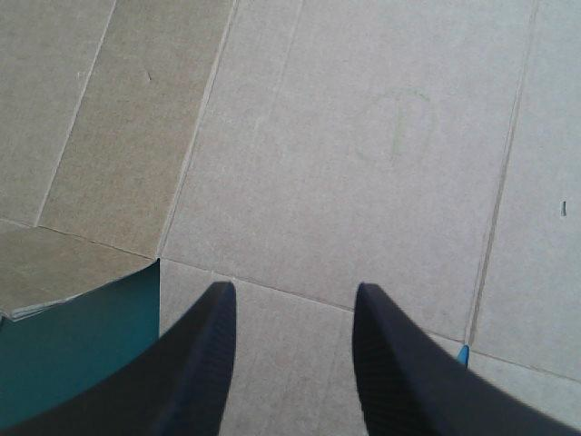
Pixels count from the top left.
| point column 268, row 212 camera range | 28 cm |
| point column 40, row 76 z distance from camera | 32 cm |
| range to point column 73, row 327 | 28 cm |
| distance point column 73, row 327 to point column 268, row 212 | 14 cm |
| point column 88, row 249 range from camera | 29 cm |
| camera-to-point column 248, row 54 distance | 30 cm |
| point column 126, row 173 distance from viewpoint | 29 cm |
